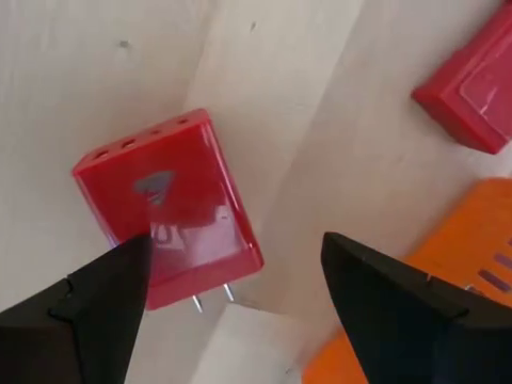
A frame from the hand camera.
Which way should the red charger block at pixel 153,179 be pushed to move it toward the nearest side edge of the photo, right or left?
left
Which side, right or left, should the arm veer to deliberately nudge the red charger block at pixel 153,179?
left
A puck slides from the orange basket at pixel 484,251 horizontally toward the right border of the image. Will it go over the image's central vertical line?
no
